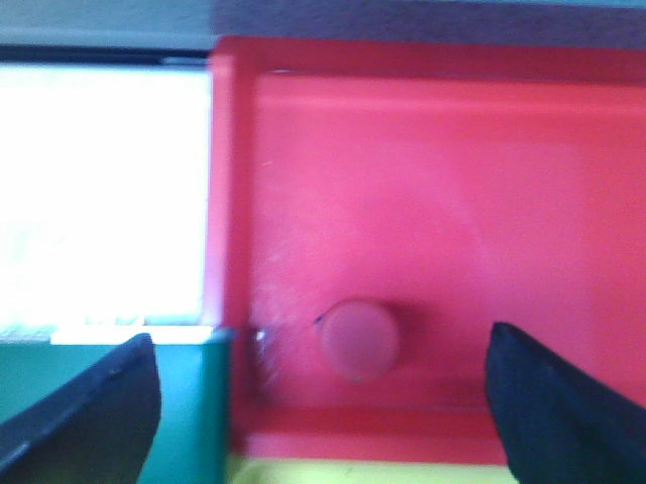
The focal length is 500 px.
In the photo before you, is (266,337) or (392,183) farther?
(392,183)

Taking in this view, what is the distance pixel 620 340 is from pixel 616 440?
10.90 inches

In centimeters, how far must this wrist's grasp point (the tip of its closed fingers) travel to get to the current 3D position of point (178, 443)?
13.7

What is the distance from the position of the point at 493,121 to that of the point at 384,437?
0.679ft

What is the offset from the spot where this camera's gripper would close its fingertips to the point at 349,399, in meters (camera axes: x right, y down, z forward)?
(0.015, 0.067, 0.175)

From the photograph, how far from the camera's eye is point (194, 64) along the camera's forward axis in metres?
0.327

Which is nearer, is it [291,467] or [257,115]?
[291,467]

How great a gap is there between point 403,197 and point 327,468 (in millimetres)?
166

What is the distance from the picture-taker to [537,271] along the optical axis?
0.311 meters

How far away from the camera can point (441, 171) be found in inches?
12.58

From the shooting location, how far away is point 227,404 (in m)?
0.230

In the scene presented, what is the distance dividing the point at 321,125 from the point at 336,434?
18.5 centimetres

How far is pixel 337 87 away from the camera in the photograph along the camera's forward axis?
0.324m

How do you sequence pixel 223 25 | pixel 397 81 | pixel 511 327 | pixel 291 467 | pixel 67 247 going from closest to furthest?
pixel 511 327 → pixel 223 25 → pixel 291 467 → pixel 67 247 → pixel 397 81

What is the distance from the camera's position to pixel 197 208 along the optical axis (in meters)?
0.310

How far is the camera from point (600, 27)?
256 millimetres

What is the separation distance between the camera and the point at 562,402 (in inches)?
3.33

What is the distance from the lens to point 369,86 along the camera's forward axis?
0.324 meters

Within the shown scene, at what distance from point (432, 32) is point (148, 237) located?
0.201 metres

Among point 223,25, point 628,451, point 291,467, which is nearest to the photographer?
point 628,451

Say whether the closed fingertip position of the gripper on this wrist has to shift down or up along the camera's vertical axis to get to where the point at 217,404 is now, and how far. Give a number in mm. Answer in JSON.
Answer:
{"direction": "down", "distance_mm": 47}

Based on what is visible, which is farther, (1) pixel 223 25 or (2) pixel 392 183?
(2) pixel 392 183

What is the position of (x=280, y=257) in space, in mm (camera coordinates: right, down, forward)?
(-25, 17, 306)

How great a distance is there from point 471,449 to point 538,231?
0.454 feet

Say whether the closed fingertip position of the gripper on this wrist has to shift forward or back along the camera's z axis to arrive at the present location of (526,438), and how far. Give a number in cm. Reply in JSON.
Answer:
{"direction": "back", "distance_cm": 1.9}

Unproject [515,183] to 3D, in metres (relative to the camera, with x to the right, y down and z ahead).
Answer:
(0.125, -0.030, 0.320)

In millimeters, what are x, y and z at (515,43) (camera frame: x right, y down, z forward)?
(106, -101, 272)
